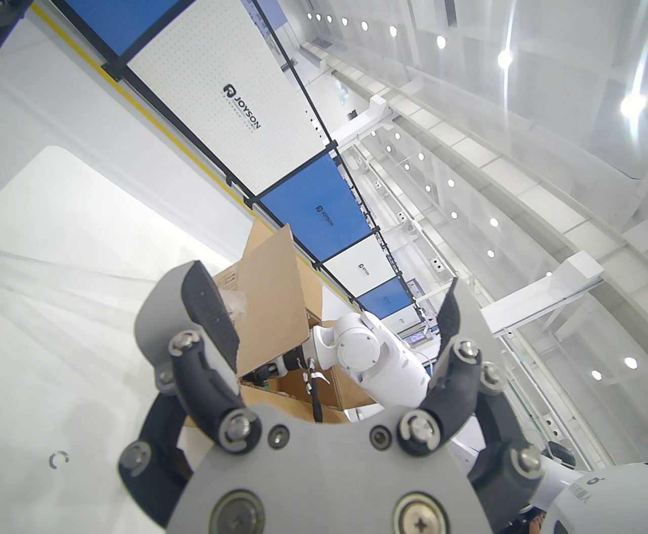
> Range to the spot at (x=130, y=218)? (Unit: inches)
It's about 18.3 in away.
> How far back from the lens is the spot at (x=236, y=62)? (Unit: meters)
Somewhere near 1.802 m.
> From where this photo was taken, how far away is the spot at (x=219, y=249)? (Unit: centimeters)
About 178.5 cm from the camera.
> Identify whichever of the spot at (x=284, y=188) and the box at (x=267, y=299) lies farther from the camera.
The spot at (x=284, y=188) is the more distant one.
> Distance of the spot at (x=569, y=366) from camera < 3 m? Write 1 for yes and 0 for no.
0
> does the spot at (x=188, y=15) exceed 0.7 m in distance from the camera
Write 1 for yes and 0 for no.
1
